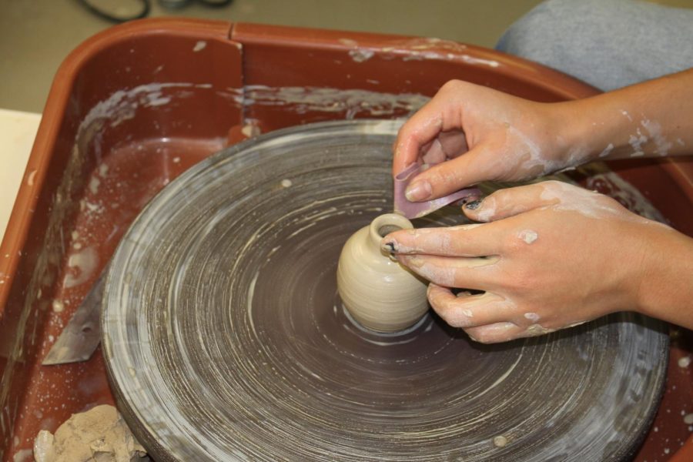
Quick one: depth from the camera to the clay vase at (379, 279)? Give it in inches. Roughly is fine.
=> Depth: 27 inches.
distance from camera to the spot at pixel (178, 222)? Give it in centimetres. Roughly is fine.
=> Close to 75 centimetres.
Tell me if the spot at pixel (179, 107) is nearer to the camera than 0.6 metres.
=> No.
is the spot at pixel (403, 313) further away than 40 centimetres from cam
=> Yes.
